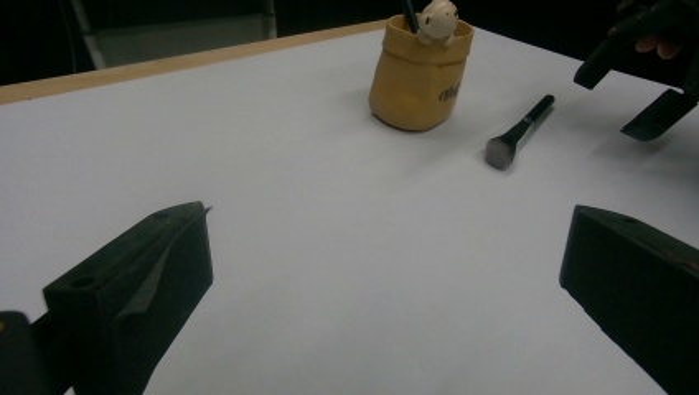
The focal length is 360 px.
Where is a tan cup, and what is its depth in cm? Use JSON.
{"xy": [417, 74], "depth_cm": 28.2}
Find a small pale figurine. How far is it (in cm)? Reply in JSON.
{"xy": [437, 20], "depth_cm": 24.8}
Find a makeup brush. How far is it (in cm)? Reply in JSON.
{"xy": [501, 148], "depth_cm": 27.4}
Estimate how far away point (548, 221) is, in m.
0.239
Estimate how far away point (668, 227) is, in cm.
24.4
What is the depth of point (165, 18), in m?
1.480
